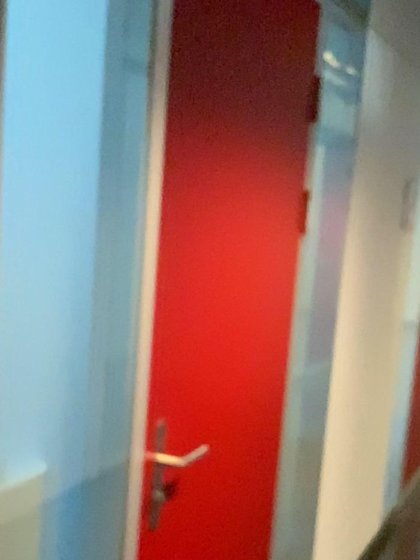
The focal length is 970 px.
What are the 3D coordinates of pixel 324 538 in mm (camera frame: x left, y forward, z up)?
(-422, 3518, -957)

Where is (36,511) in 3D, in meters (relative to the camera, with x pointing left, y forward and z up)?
(0.31, 1.72, -0.41)

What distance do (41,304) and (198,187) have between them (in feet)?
1.63

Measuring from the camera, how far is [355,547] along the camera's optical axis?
4.08 meters

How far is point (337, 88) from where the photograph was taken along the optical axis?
2.97 m

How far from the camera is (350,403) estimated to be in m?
3.57

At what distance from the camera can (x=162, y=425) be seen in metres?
1.98

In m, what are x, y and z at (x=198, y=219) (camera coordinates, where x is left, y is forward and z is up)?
(0.02, 2.05, 0.13)

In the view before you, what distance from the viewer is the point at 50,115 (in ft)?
5.44

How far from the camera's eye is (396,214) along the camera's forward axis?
12.5ft

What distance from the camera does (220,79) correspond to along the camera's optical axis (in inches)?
81.7

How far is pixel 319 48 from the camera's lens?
2.78 metres

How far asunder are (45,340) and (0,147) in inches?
15.1

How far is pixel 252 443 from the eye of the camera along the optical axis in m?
2.58
